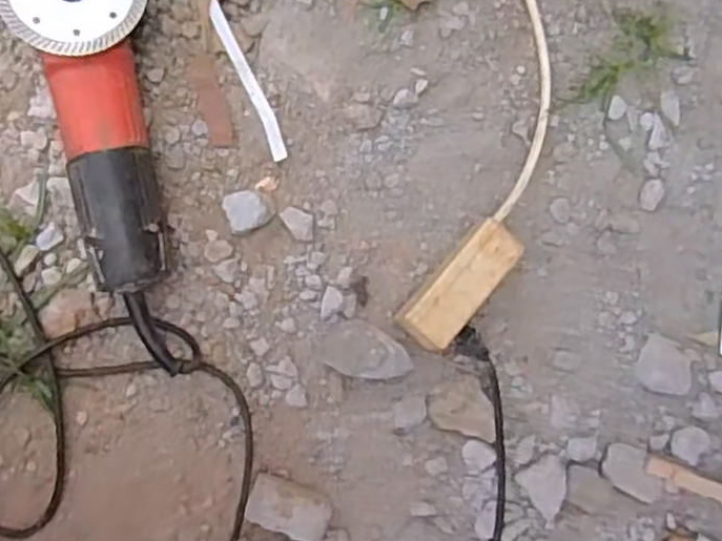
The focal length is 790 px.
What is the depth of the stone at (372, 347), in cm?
64.3
